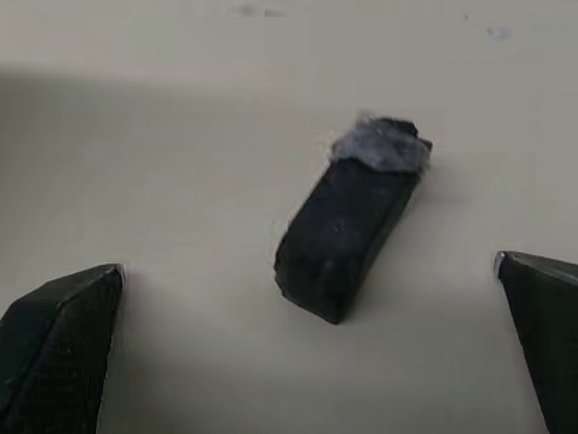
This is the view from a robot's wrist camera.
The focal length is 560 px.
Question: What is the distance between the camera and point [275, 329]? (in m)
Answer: 0.098 m

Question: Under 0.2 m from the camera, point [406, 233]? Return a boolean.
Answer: True

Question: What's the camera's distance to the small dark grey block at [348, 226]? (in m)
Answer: 0.093 m

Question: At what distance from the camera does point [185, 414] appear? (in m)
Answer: 0.090 m

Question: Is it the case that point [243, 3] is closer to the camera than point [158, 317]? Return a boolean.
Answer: False

